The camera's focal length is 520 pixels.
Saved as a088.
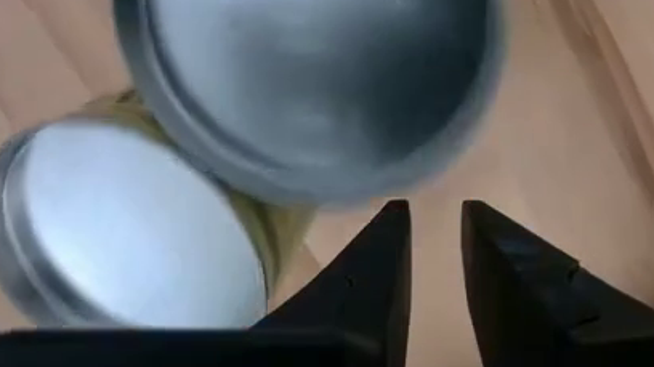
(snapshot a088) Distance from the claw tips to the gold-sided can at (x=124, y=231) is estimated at 7.0 centimetres.
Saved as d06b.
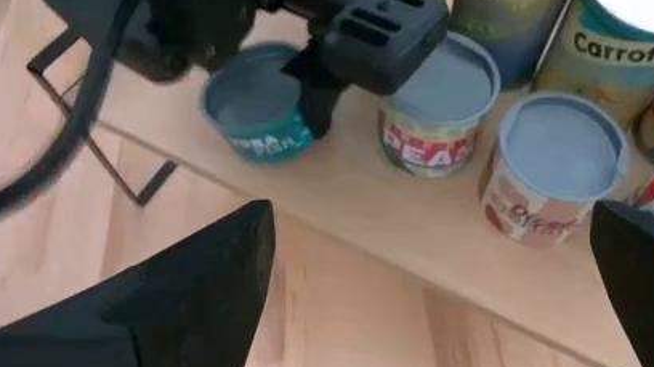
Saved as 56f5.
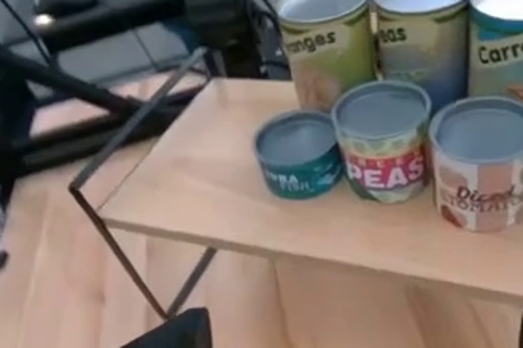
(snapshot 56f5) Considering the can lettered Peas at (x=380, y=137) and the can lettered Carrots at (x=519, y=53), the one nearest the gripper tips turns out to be the can lettered Peas.
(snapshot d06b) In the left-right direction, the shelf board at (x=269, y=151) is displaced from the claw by 7.8 centimetres left.
